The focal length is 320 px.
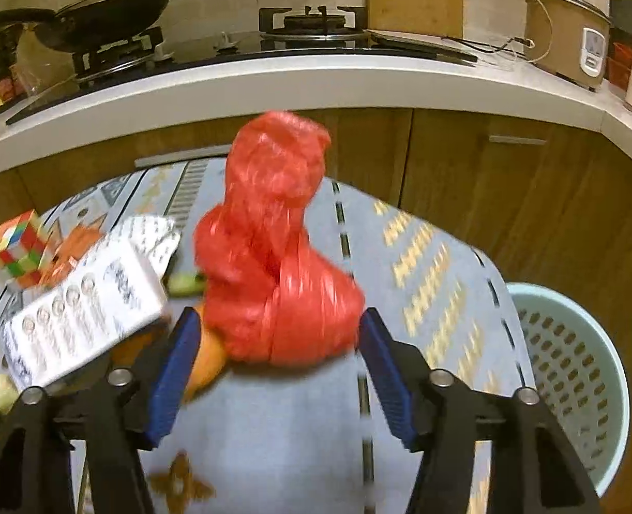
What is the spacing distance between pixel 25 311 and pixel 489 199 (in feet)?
2.08

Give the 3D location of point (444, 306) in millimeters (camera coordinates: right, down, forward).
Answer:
(93, 36, 215)

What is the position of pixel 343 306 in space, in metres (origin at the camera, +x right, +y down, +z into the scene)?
(0.014, 0.026, 0.165)

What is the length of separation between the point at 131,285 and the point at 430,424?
15.9 cm

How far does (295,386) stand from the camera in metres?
0.18

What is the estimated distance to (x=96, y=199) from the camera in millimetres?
321

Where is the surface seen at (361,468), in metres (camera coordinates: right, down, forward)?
(0.027, 0.113, 0.143)

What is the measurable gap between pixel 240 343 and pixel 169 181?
0.825 feet

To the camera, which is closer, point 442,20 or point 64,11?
point 64,11

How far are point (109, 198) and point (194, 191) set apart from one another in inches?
4.62

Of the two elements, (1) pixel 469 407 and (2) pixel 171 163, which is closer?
(1) pixel 469 407

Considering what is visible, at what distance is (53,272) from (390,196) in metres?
0.44

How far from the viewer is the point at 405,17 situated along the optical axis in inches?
27.30

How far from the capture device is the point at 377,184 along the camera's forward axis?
1.476 feet

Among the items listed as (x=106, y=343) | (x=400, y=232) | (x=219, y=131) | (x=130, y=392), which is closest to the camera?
(x=130, y=392)

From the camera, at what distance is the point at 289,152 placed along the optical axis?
5.93 inches

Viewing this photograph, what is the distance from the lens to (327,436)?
0.514 ft

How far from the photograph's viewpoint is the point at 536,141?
0.42 m

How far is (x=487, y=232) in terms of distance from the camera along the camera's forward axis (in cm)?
56.6

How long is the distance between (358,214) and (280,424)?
0.606ft

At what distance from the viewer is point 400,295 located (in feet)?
0.72

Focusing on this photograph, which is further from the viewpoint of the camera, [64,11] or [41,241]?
[64,11]

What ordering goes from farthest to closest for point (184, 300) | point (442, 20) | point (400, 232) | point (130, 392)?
1. point (442, 20)
2. point (400, 232)
3. point (184, 300)
4. point (130, 392)
